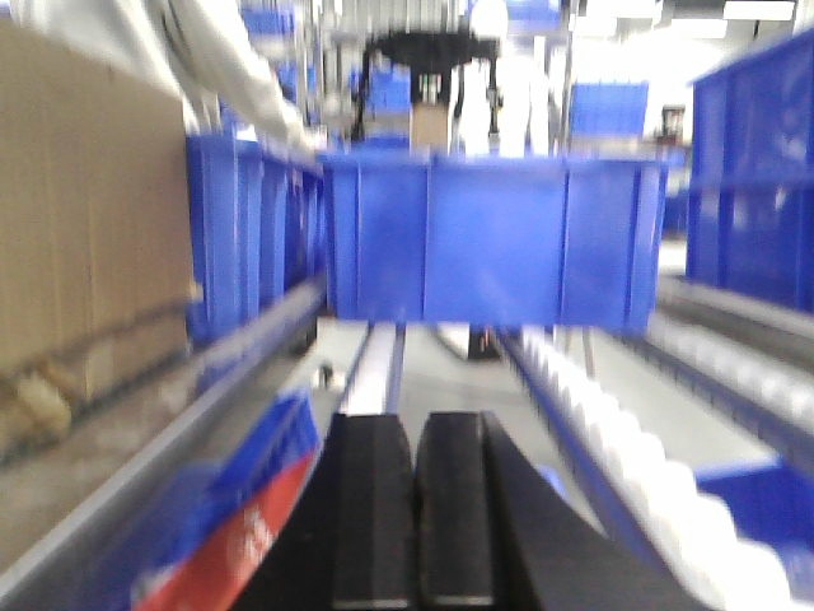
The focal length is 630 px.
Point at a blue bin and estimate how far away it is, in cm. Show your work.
Location: (487, 241)
Endpoints: (329, 234), (657, 248)
Span in the image = sqrt((657 - 329)**2 + (248 - 234)**2) = 328 px
True span ~ 32.3 cm
Distance = focal length * true span / span in the image = 630 * 32.3 / 328 = 62.0 cm
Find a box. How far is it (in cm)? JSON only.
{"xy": [94, 204], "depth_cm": 37.1}
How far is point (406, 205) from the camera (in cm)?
61.9
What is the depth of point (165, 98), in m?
0.465
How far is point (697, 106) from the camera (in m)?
0.905
